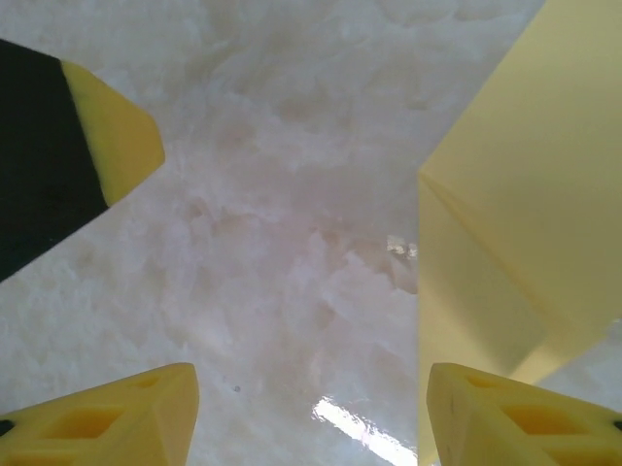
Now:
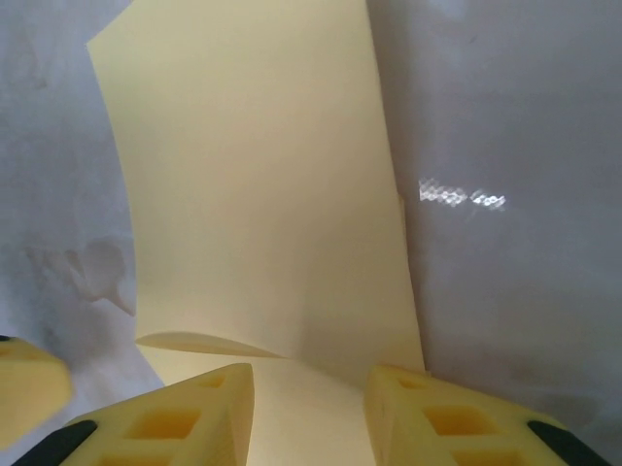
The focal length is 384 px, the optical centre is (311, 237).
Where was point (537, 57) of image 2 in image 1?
out of view
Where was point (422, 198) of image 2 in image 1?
out of view
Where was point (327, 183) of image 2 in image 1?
out of view
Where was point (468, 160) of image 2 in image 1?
out of view
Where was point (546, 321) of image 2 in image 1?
out of view
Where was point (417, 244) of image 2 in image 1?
out of view
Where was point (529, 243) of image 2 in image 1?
out of view
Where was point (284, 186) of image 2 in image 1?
out of view
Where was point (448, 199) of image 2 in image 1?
out of view
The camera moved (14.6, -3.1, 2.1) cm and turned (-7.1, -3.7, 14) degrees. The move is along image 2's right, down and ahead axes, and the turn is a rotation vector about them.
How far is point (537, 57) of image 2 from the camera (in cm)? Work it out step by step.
Same point in image 1: out of view, so can't triangulate
Depth ≈ 6.7 cm
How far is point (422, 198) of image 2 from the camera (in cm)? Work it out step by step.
Same point in image 1: out of view, so can't triangulate
Depth ≈ 8.1 cm
